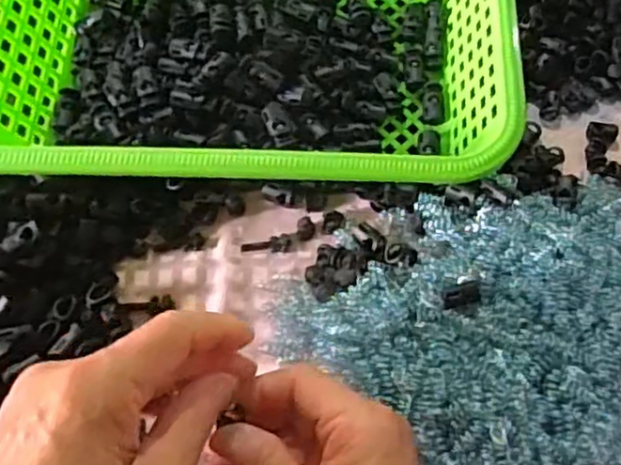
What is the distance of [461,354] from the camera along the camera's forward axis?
0.343 meters

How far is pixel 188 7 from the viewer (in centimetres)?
43.4

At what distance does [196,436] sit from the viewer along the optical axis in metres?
0.287

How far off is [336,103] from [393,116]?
0.040 meters

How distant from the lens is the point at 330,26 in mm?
437

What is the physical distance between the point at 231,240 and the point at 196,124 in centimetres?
7.2

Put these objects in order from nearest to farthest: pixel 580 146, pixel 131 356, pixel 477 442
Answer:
pixel 131 356 < pixel 477 442 < pixel 580 146

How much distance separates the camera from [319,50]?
423 millimetres

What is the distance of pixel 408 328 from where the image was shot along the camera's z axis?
35.5cm

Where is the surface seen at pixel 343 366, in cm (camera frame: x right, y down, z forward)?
(1.8, 6.7, 35.7)

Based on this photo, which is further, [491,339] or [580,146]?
[580,146]

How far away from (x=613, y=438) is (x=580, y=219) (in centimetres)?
12.1

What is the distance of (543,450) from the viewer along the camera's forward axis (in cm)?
32.4

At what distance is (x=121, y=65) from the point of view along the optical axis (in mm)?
428

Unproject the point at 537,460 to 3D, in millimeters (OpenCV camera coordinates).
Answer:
(109, 107, 323)

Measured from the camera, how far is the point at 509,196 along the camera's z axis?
0.382 m

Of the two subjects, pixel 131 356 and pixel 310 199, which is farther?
pixel 310 199

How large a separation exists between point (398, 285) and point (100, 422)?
16.8cm

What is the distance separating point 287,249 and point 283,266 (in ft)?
0.038

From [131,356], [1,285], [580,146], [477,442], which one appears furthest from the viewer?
[580,146]

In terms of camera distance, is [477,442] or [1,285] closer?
[477,442]

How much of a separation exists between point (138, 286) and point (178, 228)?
0.041 m

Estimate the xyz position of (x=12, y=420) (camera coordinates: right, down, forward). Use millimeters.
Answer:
(-101, 63, 262)
